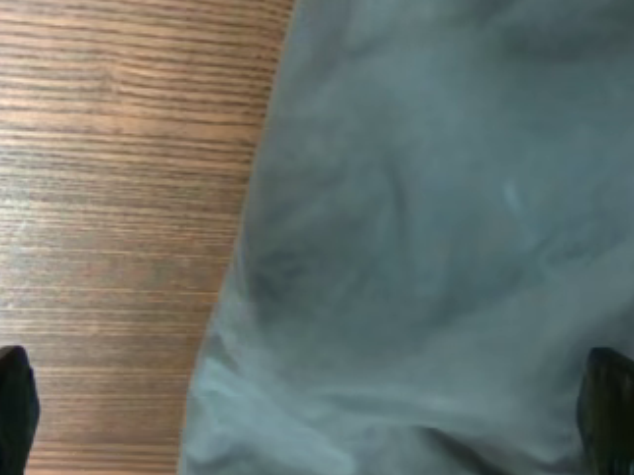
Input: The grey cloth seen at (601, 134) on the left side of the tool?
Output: no
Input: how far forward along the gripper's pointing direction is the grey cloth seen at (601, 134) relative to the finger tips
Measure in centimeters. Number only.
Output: 11.6
